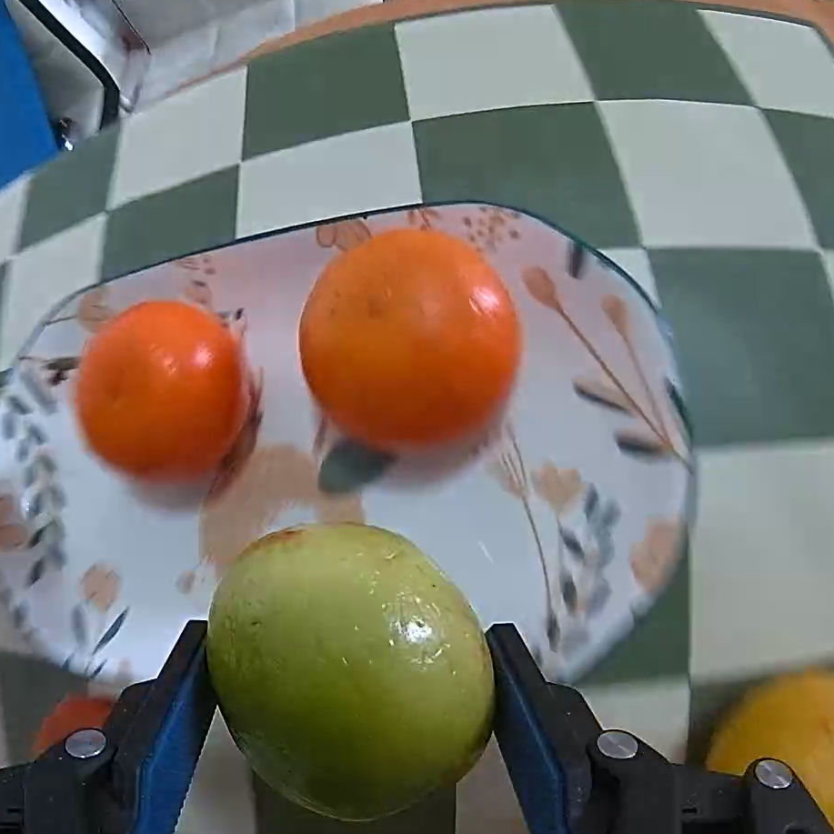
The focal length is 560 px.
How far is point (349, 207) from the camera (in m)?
0.214
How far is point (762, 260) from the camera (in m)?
0.160
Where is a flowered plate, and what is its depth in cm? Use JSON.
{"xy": [557, 522], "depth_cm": 17.2}
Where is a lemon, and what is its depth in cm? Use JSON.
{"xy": [779, 719], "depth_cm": 11.8}
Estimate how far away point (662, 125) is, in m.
0.174
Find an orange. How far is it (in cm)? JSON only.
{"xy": [410, 325], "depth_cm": 14.1}
